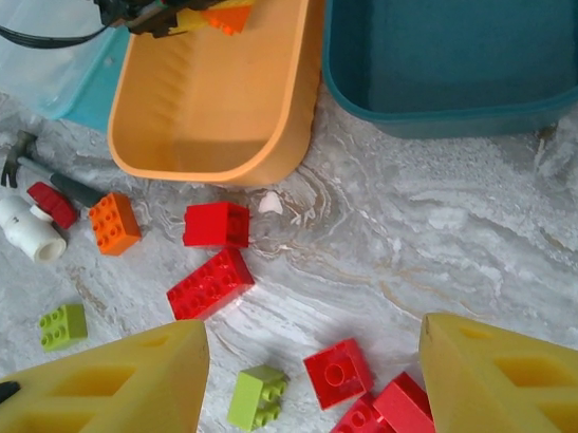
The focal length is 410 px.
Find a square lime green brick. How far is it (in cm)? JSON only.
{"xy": [261, 384], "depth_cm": 25.9}
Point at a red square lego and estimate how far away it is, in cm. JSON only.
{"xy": [339, 372], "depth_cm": 25.3}
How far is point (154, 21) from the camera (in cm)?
28.4
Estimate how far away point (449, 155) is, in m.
0.280
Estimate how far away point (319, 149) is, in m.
0.322
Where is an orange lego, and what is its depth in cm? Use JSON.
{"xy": [115, 227], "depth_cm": 35.5}
